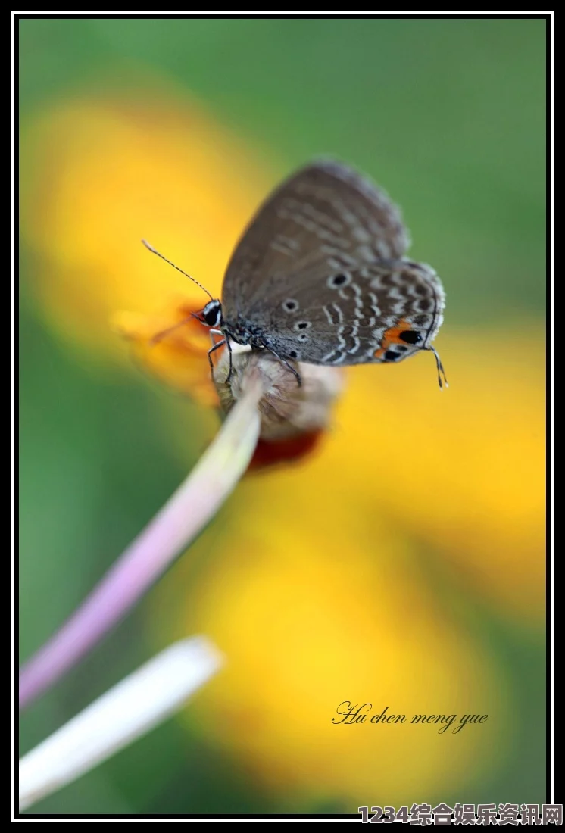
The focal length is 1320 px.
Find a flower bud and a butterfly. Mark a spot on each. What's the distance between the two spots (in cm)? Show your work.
Flower bud: pixel (280, 391), depth ≈ 9.8 cm
Butterfly: pixel (326, 277), depth ≈ 9.6 cm
Offset across the image ≈ 0.9 cm
Depth offset = 9.8 - 9.6 = 0.2 cm
Distance = sqrt(offset across the image^2 + depth offset^2) = sqrt(0.9^2 + 0.2^2) = 0.9 cm
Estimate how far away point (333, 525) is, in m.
0.136
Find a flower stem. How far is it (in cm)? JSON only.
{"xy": [151, 547], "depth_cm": 7.8}
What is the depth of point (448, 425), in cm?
14.6
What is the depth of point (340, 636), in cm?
12.8
